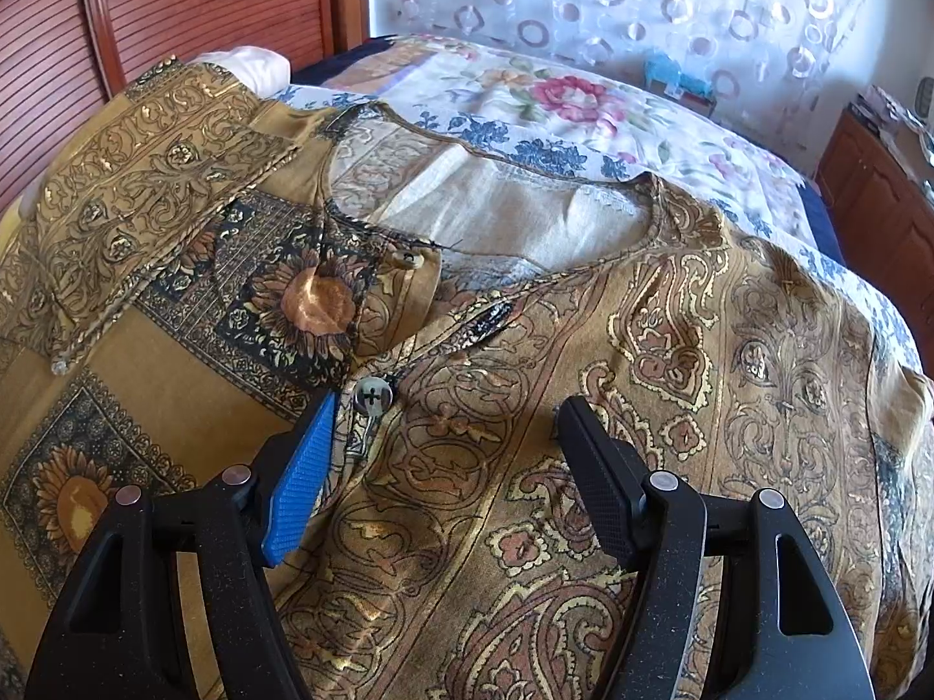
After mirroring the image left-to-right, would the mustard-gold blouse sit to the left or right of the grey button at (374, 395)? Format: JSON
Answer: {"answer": "left"}
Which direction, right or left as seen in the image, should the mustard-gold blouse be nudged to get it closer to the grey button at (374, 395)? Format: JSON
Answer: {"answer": "left"}
